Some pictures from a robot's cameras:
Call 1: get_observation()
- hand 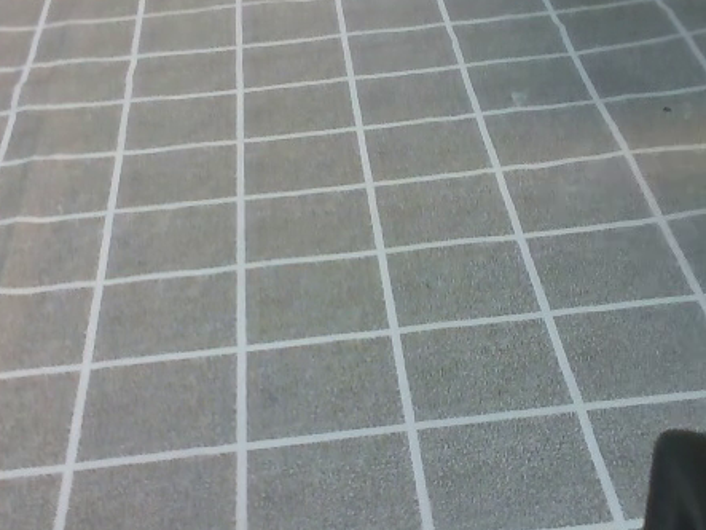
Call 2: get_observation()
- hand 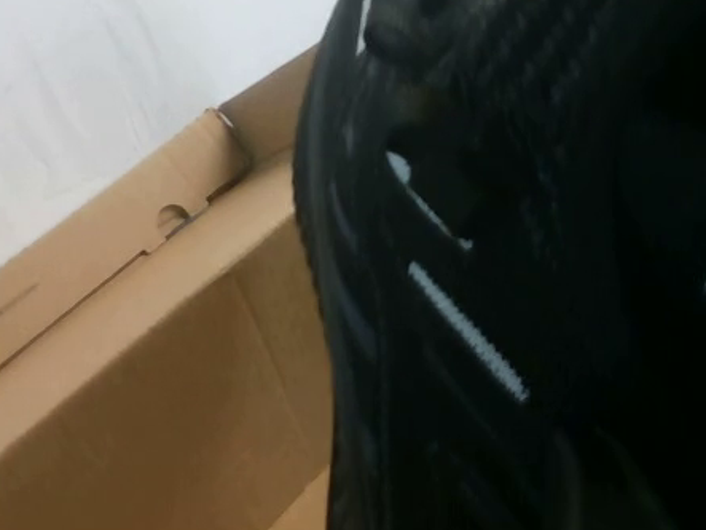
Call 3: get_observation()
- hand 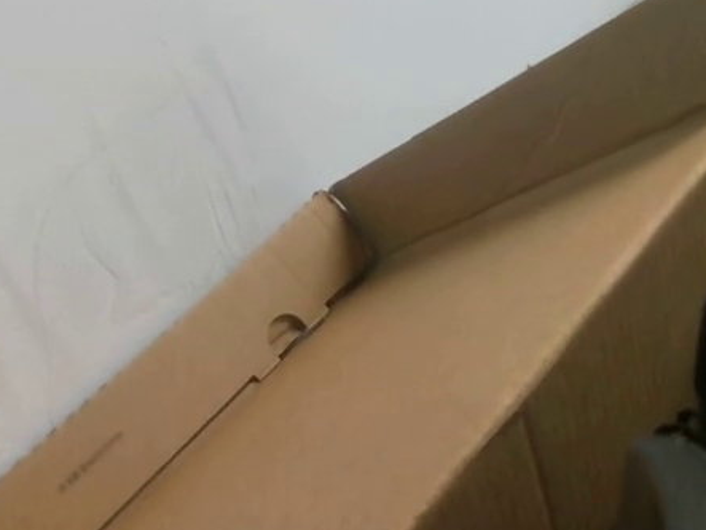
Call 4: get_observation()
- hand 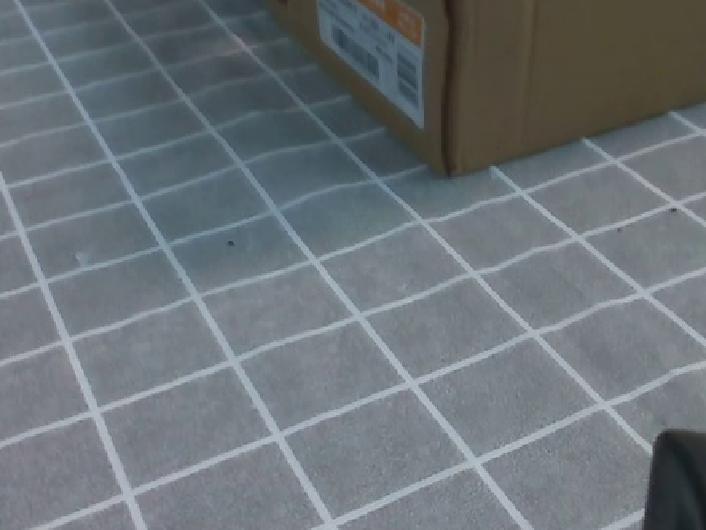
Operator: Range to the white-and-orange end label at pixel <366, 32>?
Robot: Looks like 459 mm.
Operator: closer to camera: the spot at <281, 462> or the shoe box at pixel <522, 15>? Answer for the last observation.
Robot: The spot at <281, 462> is in front.
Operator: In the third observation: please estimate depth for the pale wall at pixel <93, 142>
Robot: Somewhere near 348 mm.
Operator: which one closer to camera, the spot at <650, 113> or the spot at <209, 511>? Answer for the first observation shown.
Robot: It looks like the spot at <209, 511> is nearer.
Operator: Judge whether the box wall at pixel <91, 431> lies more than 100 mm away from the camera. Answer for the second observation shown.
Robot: yep
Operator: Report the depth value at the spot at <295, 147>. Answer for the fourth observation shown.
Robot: It's about 471 mm away.
